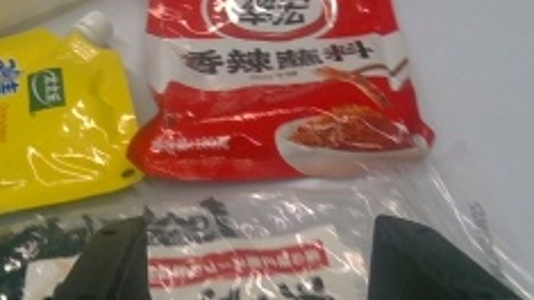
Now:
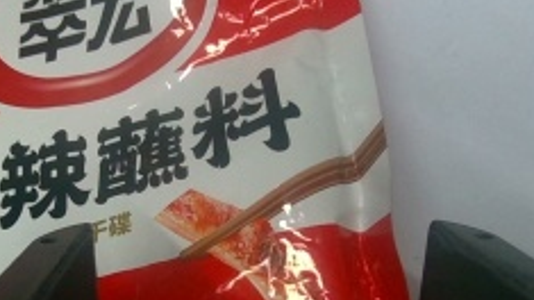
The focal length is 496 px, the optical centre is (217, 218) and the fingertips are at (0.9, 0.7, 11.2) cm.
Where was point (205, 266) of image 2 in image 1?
[337, 82]
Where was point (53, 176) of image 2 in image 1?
[253, 61]
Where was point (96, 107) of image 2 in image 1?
[275, 44]
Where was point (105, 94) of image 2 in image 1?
[280, 40]
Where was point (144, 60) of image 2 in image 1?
[299, 32]
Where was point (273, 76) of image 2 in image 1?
[361, 42]
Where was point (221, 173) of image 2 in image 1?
[339, 63]
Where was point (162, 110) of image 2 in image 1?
[307, 49]
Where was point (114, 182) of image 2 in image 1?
[286, 65]
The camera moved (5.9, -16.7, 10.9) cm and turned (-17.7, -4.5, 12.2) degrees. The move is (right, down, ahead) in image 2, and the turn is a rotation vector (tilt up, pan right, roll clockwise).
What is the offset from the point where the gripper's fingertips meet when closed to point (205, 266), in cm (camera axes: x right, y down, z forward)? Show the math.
Same point in image 1: (337, 82)
Lens distortion: small
Without the rotation = (337, 82) rotated by (17.7, 4.5, -12.2) degrees = (346, -142)
Shift in y = -142 - 266 = -408 px
Pixels from centre = -142 - 218 = -360 px
Depth = (focal length × move down - pixels from centre × move ahead) / shift = (496 × (-16.7) - (-360) × 10.9) / (-408) = (-8283.2 - (-3924)) / (-408) = -4359.2 / (-408) = 10.7 cm
Right of the camera = (x - centre x) × depth / focal length = (205 - 217) × 10.7 / 496 = -0.3 cm
Down from the camera = (y - centre y) × depth / focal length = (266 - 218) × 10.7 / 496 = 1.0 cm
Offset = (right, down, depth) - fingertips = (-0.3, 1.0, 10.7) - (0.9, 0.7, 11.2) = (-1.2, 0.3, -0.5) cm
Between the fingers? yes
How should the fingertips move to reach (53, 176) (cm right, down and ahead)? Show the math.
Same point in image 1: (253, 61)
Lens distortion: small
Without the rotation = (253, 61) rotated by (17.7, 4.5, -12.2) degrees = (243, -143)
Shift in y = -143 - 176 = -319 px
Pixels from centre = -143 - 218 = -361 px
Depth = (focal length × move down - pixels from centre × move ahead) / shift = (496 × (-16.7) - (-361) × 10.9) / (-319) = (-8283.2 - (-3934.9)) / (-319) = -4348.3 / (-319) = 13.6 cm
Right of the camera = (x - centre x) × depth / focal length = (53 - 217) × 13.6 / 496 = -4.5 cm
Down from the camera = (y - centre y) × depth / focal length = (176 - 218) × 13.6 / 496 = -1.2 cm
Offset = (right, down, depth) - fingertips = (-4.5, -1.2, 13.6) - (0.9, 0.7, 11.2) = (-5.4, -1.9, 2.4) cm
Between the fingers? no
